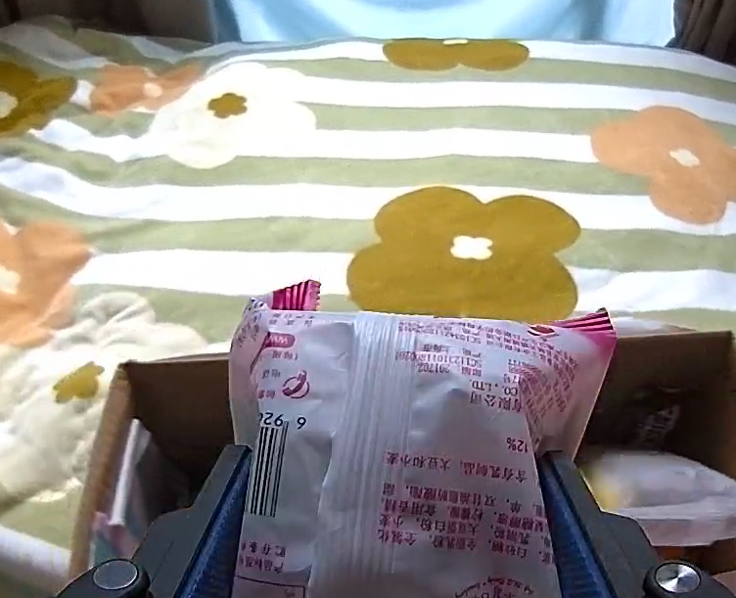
Of the spot at pixel <142, 226> and the spot at pixel <363, 42>, the lower depth value goes to the spot at pixel <142, 226>.
The estimated distance from the spot at pixel <705, 43> to the spot at pixel <363, 42> is 29.5 in.
The spot at pixel <352, 440> and the spot at pixel <142, 226> sit about 29.8 in from each other.
